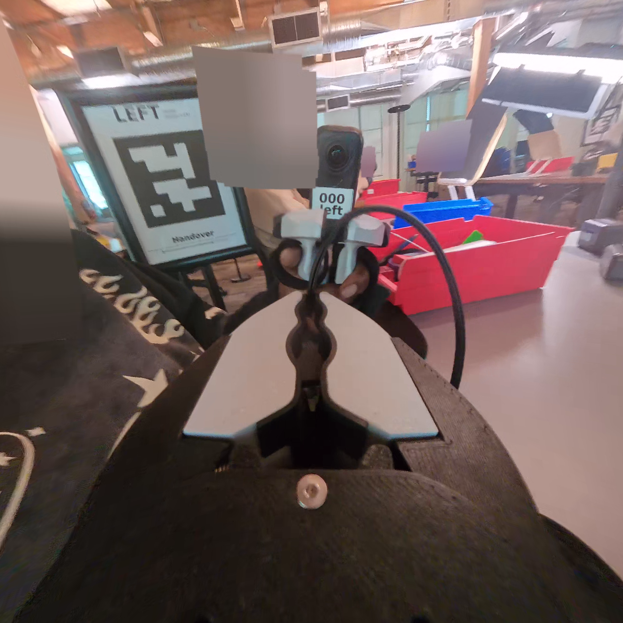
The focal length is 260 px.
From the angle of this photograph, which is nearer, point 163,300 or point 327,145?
point 327,145

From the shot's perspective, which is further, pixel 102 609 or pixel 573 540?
pixel 573 540

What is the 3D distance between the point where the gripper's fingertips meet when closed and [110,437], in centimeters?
18.5

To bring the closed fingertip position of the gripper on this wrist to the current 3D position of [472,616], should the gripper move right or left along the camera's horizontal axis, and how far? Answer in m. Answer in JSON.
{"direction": "right", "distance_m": 0.023}

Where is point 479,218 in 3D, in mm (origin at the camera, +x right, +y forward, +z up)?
(375, 583, 208)

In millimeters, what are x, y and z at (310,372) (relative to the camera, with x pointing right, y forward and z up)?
(-1, 289, -68)

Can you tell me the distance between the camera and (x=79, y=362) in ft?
0.717

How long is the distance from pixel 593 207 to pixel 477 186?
1226mm

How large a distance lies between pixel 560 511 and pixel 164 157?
0.682 metres

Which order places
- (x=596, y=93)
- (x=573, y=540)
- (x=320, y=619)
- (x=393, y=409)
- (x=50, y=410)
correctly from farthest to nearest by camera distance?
1. (x=596, y=93)
2. (x=50, y=410)
3. (x=573, y=540)
4. (x=393, y=409)
5. (x=320, y=619)

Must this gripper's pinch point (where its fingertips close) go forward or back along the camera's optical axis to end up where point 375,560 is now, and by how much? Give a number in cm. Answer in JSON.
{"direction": "back", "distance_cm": 10.3}

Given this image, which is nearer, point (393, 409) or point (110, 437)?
point (393, 409)

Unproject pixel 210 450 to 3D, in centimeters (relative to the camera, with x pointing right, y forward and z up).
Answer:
(-2.3, 6.0, -3.2)

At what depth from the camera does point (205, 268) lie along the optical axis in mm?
591

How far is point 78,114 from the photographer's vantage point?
1.396 feet

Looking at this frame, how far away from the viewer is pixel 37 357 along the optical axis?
20.2 centimetres

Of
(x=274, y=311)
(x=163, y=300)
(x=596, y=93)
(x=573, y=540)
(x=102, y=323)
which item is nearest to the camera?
(x=274, y=311)

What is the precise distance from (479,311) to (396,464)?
1.459 feet

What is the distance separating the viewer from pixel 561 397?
264 millimetres

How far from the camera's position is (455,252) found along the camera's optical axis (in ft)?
1.271

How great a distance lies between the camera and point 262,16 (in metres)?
3.688

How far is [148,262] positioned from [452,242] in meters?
0.666

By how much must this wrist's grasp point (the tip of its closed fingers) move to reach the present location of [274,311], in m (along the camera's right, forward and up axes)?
(-0.016, -0.034, -0.008)

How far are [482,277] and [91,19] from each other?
205.42 inches

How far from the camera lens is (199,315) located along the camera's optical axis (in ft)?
1.245

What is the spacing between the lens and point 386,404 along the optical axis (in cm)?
7.2

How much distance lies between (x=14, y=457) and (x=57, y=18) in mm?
5430
